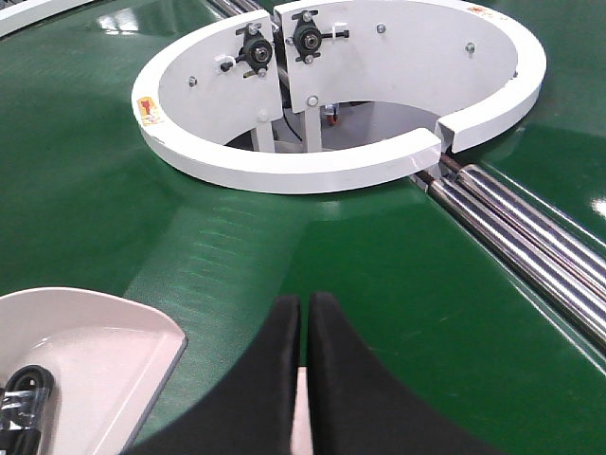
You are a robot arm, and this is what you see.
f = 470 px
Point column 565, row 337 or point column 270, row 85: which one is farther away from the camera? Point column 270, row 85.
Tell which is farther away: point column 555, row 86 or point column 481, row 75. Point column 481, row 75.
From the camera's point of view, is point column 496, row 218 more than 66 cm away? Nope.
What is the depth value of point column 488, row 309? 42.3 cm.
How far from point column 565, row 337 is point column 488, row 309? 6.3 cm.
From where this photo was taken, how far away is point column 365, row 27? 98.3 cm.
